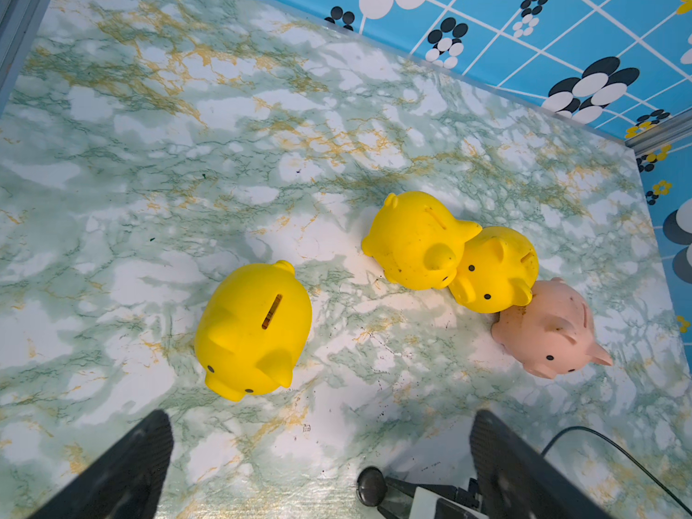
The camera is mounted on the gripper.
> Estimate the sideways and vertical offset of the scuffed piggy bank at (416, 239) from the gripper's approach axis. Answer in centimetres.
right 11.1 cm, down 5.4 cm
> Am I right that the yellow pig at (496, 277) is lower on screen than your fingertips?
no
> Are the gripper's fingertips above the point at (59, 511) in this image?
yes
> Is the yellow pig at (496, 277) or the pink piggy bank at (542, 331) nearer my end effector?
the yellow pig
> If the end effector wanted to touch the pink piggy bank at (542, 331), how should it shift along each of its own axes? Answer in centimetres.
right 27.7 cm, down 16.6 cm, forward 23.5 cm
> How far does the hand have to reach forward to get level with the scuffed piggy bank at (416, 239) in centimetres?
24.6 cm
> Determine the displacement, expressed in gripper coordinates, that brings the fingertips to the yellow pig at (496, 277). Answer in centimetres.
right 21.3 cm, down 10.3 cm, forward 25.1 cm
